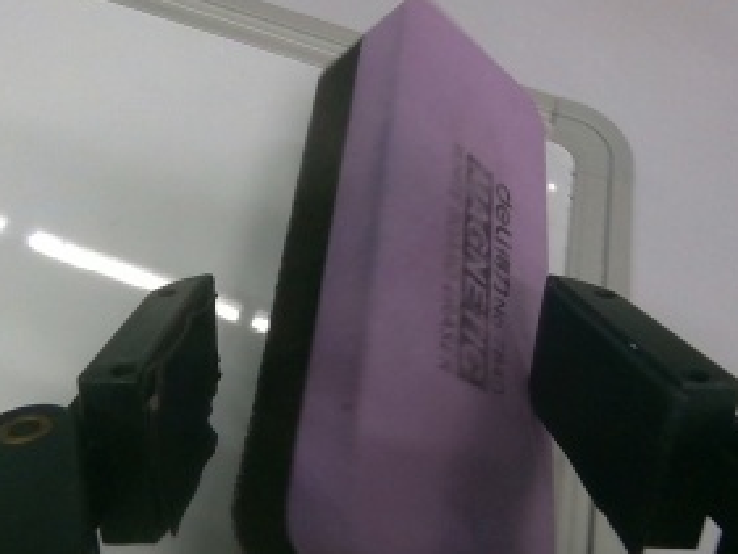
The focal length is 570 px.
Operator: The point at x=124, y=439 closer than 4.7 inches to the lens?
A) No B) Yes
Robot: B
Operator: Of the point at x=190, y=347 and the point at x=87, y=53, which sits deeper in the scene?
A) the point at x=87, y=53 B) the point at x=190, y=347
Robot: A
Operator: Measure the straight-line distance from the point at x=684, y=45 to the point at x=124, y=439.
A) 10 inches B) 5 inches
Robot: A
Operator: Distance of the point at x=179, y=544 from the lens?
A) 2 inches B) 1 inch C) 4 inches D) 9 inches
Robot: C
Operator: Give me the depth of the point at x=250, y=143.
A) 6 inches B) 3 inches
Robot: A
Operator: distance camera the point at x=684, y=45
A) 9 inches B) 5 inches
Robot: A
